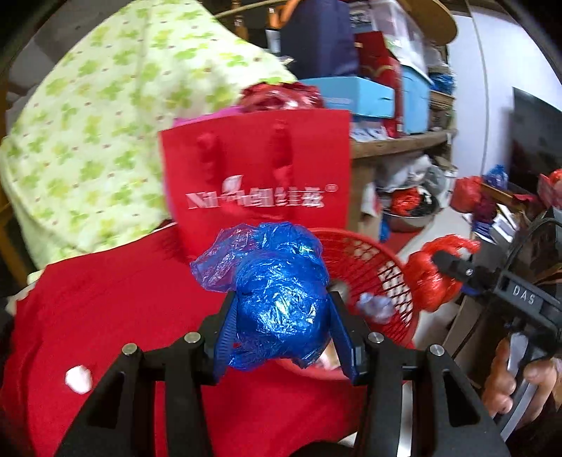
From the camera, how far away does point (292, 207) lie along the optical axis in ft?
1.238

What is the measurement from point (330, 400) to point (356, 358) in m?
0.268

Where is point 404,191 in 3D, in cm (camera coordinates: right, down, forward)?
(70.2, -28.1, 105.5)

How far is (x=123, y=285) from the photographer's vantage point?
47.3cm

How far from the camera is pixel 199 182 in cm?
37.3

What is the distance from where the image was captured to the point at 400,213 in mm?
1104

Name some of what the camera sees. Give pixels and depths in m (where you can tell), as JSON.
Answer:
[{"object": "crumpled blue plastic bag", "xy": [277, 299], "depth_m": 0.103}, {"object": "red mesh basket", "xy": [393, 270]}, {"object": "red cloth", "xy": [105, 316], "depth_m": 0.384}, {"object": "red gift bag", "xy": [256, 183], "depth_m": 0.360}]

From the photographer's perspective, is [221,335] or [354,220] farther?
[354,220]

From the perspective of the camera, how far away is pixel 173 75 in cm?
50.3

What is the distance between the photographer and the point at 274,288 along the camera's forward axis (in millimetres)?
107

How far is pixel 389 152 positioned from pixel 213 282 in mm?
682

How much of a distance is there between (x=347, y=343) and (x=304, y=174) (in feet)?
1.005

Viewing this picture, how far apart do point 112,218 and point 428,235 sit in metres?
1.750

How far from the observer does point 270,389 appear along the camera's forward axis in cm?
26.7

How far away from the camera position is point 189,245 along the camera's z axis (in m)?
0.454

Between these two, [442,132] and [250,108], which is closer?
[250,108]

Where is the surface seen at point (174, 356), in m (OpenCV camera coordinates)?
(-0.037, 0.040, 0.060)

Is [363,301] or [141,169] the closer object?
[363,301]
